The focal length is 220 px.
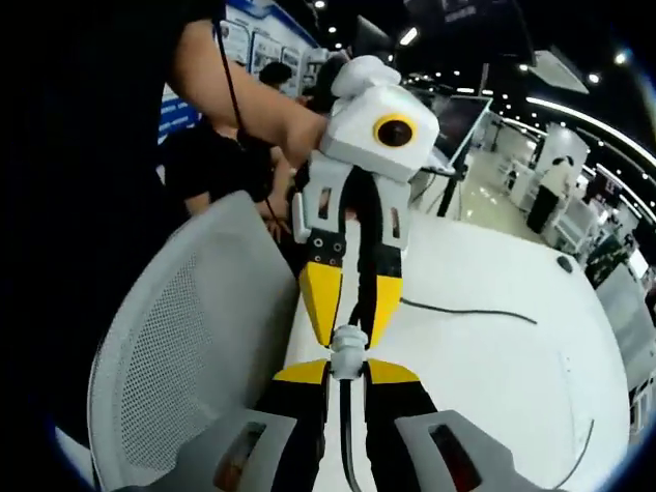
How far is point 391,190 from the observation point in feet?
0.539

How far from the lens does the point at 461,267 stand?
1.389 ft

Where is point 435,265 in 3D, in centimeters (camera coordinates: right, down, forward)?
(22.6, 4.0, 42.1)

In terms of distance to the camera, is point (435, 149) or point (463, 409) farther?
point (435, 149)

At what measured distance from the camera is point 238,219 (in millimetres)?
283

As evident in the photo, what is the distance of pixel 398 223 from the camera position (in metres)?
0.162

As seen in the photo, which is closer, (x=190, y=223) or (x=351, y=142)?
(x=351, y=142)

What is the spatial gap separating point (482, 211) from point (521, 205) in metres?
1.191

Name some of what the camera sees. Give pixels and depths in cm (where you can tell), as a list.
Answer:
- gland (349, 355): 11.0 cm
- black cable (346, 437)

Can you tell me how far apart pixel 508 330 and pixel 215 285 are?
50.5cm

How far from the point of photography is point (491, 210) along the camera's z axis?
2558mm

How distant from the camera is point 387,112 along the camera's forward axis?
10.7 centimetres

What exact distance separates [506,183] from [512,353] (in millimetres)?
4441

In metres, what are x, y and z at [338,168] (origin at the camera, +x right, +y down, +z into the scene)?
(0.007, -0.056, 0.151)

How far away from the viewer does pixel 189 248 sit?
0.705 feet

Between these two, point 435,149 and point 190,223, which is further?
point 435,149

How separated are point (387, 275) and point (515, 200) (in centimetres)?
427.0

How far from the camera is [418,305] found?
34.2 centimetres
